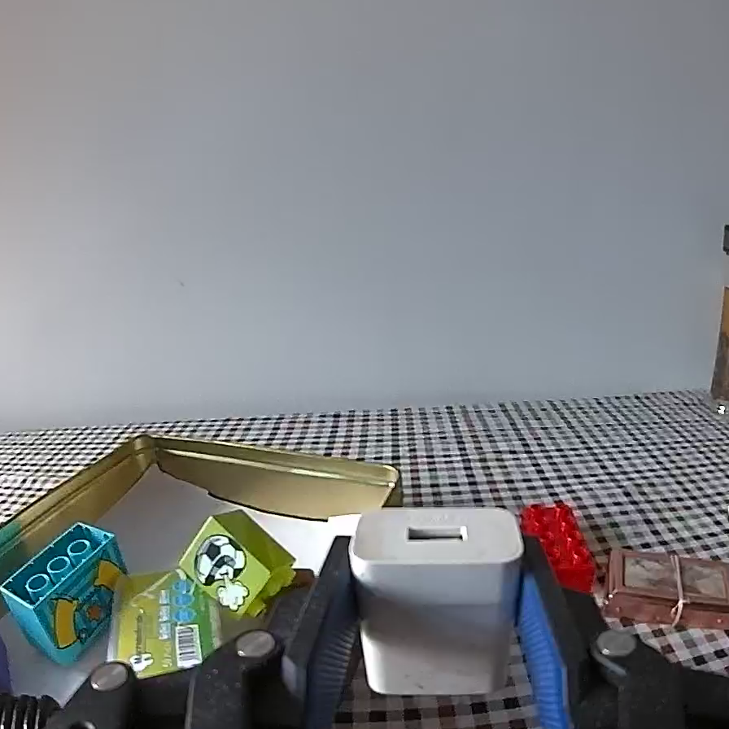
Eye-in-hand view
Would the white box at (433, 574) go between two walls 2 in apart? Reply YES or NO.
YES
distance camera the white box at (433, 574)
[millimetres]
101
